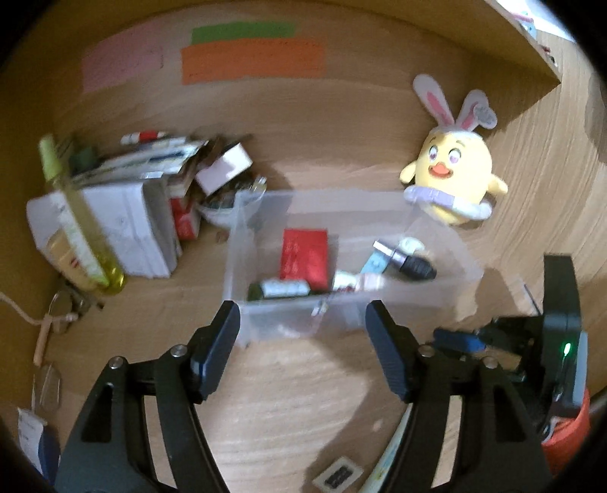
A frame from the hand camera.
The range from the camera to the surface at column 321, row 261 is 10.6 in.
In this image, the depth of the surface at column 145, row 403 is roughly 5.8 in.
The surface at column 473, row 94 appears at a camera distance of 11.2 in.
The photo places the surface at column 442, row 89 at a depth of 12.4 in.
The surface at column 283, row 224 appears at a camera distance of 12.1 in.
Looking through the camera, the surface at column 326, row 426 is about 6.1 in away.
The camera sees the surface at column 125, row 141 at a depth of 10.0 in.
